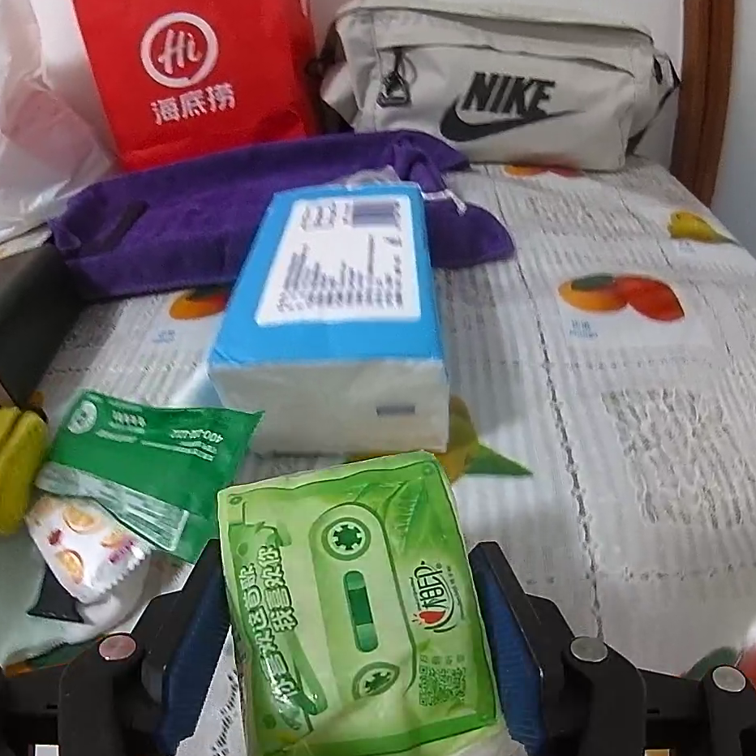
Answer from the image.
**Which edge of the image, left or right, should be trimmed inward to remove the blue-and-white tissue brick @ (335, 327) while keeping the green flat sachet @ (144, 457)? Return JSON.**
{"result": "right"}

**Would the part of the purple towel @ (213, 213) be in the half of this photo touching the neighbouring image if the neighbour went on the right? Return JSON.**
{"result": "no"}

**If you cut the photo vertically between the blue-and-white tissue brick @ (335, 327) and the orange-printed white packet @ (83, 550), would the orange-printed white packet @ (83, 550) be on the right-hand piece? Return JSON.**
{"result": "no"}

**Rejecting the object shown lower in the frame, which of the blue-and-white tissue brick @ (335, 327) or the green flat sachet @ (144, 457) would be chosen? Return JSON.**
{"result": "the blue-and-white tissue brick"}

**Reading the photo row by row from the bottom, which of the orange-printed white packet @ (83, 550) or the blue-and-white tissue brick @ (335, 327) would you reach first? Return JSON.**
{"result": "the orange-printed white packet"}

